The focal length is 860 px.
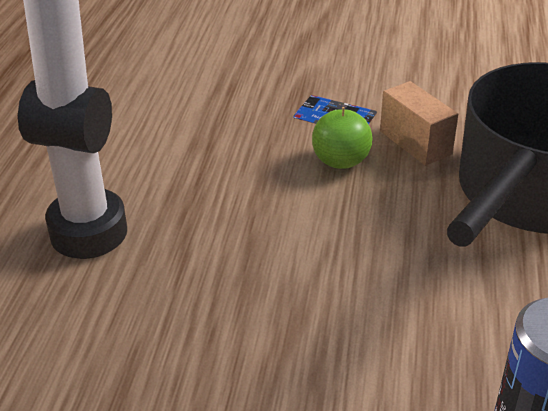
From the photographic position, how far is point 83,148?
736mm

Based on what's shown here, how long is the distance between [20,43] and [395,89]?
0.523 meters

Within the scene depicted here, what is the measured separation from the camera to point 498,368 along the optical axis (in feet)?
2.317

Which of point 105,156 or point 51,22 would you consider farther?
point 105,156

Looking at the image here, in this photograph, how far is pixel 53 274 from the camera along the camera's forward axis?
2.623ft

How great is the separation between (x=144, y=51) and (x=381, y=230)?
0.457 m

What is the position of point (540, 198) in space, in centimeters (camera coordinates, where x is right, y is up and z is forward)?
(25.2, 0.7, 81.0)

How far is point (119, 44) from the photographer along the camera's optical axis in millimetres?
1141

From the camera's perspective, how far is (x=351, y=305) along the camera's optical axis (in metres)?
0.763

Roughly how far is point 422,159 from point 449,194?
5.7cm

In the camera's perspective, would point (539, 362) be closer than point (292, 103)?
Yes

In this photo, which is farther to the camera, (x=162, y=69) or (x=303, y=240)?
(x=162, y=69)

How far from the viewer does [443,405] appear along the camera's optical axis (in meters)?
0.678

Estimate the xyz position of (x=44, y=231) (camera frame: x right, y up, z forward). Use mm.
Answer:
(-227, -26, 847)

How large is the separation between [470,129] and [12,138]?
50.9 cm

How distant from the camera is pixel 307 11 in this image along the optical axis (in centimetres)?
121.0

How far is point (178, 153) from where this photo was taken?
3.108ft
